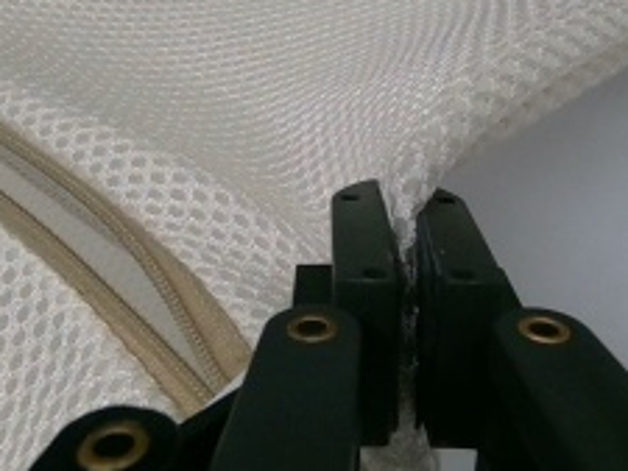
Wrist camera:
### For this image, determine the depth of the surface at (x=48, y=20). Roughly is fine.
21 centimetres

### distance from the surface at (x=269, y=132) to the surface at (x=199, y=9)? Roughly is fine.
7 centimetres

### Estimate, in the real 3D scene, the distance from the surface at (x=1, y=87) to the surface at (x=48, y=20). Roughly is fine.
5 centimetres

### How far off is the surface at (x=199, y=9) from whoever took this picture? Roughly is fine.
22 centimetres

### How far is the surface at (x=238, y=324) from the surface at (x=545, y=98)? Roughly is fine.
9 centimetres

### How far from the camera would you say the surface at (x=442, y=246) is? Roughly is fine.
9 centimetres

